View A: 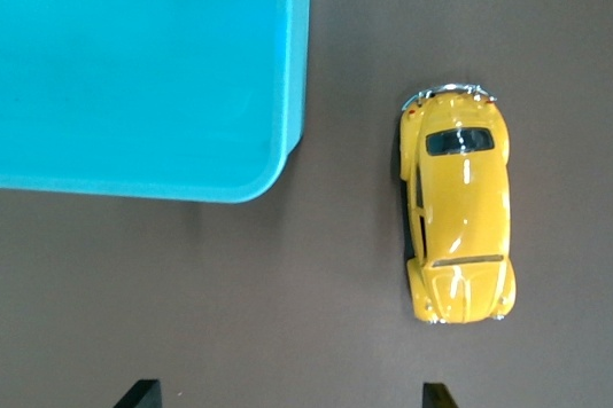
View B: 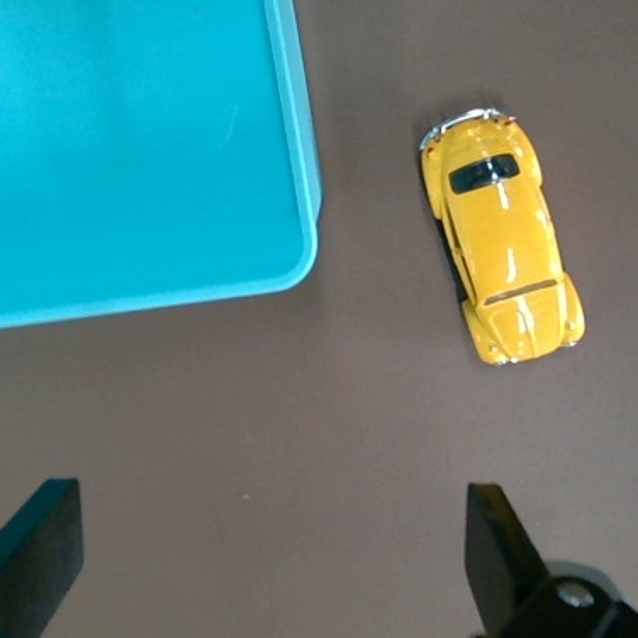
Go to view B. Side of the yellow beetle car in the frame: right.
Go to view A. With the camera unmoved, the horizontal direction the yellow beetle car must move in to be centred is left.
